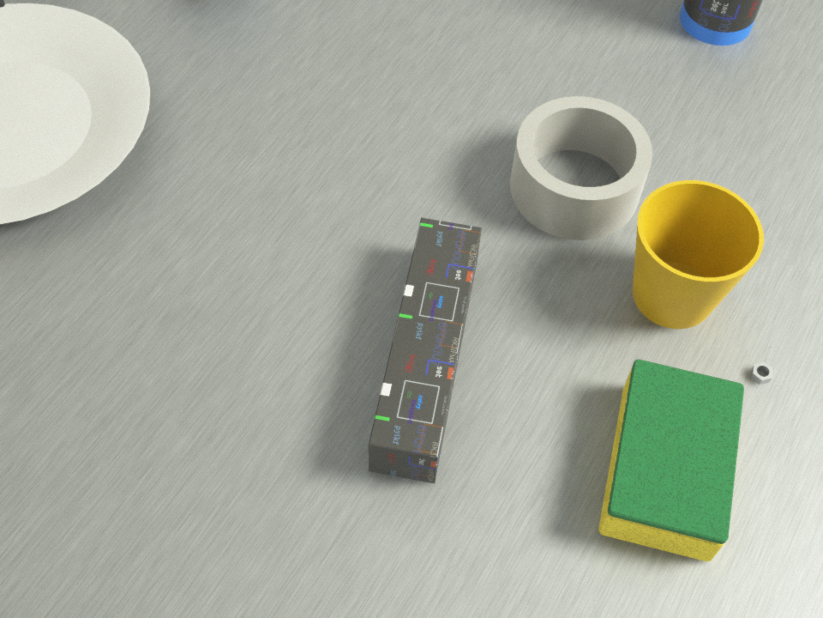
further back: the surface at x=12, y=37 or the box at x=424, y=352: The surface at x=12, y=37.
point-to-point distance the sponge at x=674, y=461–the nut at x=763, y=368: 123 mm.
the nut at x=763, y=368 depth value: 736 mm.
